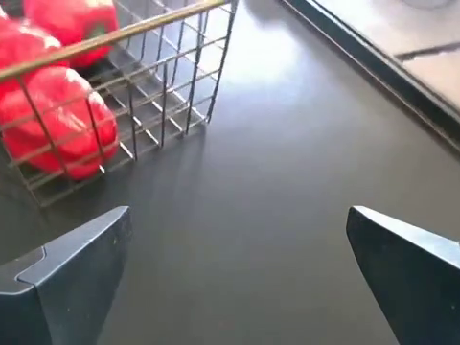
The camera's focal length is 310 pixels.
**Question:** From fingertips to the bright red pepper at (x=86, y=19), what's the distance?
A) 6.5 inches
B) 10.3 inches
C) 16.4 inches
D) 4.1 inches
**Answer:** B) 10.3 inches

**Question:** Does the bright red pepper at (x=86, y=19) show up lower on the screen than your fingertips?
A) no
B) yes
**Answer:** A) no

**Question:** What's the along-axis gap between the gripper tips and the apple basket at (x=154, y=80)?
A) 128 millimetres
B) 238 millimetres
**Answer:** B) 238 millimetres

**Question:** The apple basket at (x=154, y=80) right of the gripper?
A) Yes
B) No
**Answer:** B) No

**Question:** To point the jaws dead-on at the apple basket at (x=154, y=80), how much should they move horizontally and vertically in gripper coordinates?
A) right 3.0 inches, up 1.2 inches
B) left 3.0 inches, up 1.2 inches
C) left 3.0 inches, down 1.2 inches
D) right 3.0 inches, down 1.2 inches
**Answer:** B) left 3.0 inches, up 1.2 inches

